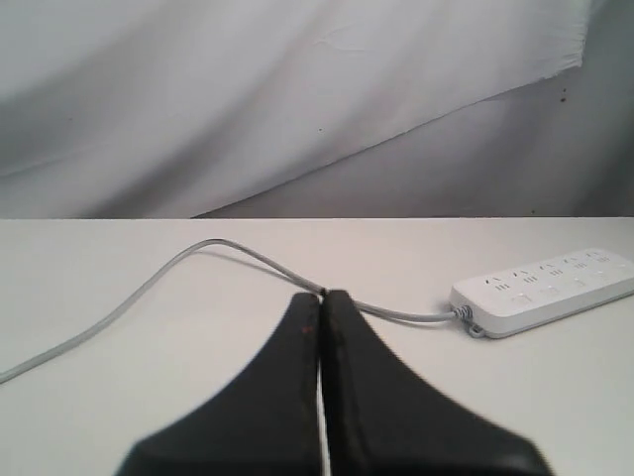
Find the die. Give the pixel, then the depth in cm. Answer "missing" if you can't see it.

missing

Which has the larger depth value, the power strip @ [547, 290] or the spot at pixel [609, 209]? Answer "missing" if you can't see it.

spot at pixel [609, 209]

